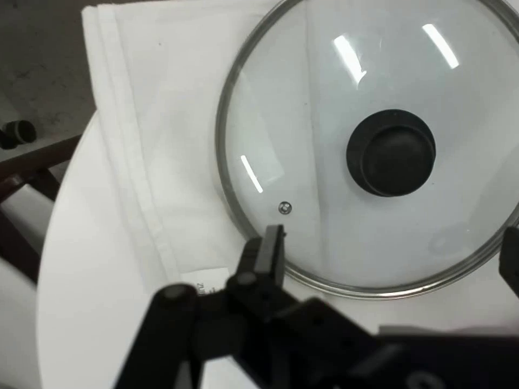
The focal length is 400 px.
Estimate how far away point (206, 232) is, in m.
0.310
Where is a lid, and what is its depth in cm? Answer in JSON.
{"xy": [386, 112], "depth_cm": 25.1}
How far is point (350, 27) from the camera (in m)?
0.272
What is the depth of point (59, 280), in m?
0.334
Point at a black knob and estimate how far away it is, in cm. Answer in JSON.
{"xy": [391, 146], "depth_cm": 23.4}
